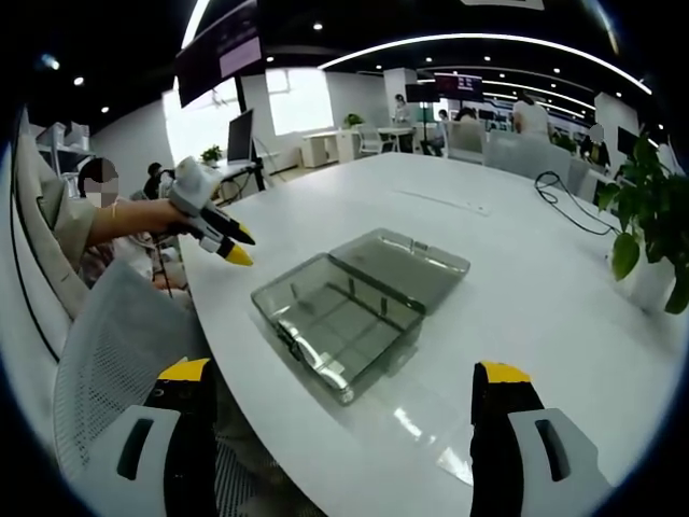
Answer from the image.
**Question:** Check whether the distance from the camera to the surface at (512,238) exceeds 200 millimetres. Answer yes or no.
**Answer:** yes

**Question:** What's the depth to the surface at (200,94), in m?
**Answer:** about 0.664 metres

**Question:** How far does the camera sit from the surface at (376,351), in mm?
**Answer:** about 222 millimetres

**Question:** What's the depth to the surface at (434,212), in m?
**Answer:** about 0.476 metres

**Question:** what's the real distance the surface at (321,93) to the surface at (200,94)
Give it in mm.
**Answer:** about 5026 millimetres

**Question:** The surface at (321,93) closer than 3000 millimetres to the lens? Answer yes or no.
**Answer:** no

